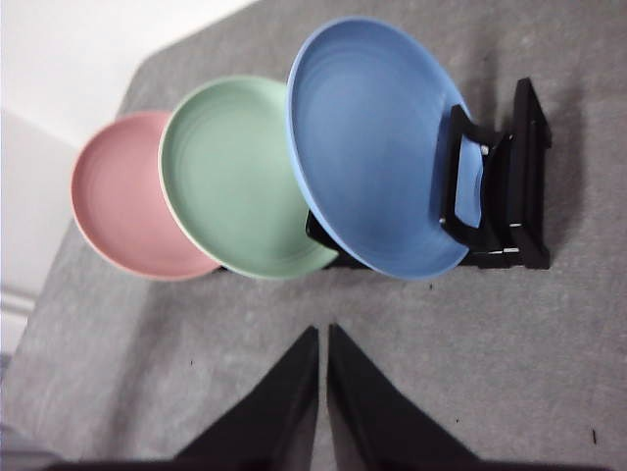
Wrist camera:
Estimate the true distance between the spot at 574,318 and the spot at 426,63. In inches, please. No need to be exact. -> Around 9 in.
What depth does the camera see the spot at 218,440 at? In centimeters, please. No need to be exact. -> Around 7 cm.
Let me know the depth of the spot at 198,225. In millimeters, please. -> Around 377 mm.
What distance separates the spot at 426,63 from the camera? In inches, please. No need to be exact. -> Around 14 in.
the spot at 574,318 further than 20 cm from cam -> Yes.
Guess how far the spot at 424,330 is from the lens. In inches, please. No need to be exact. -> Around 15 in.
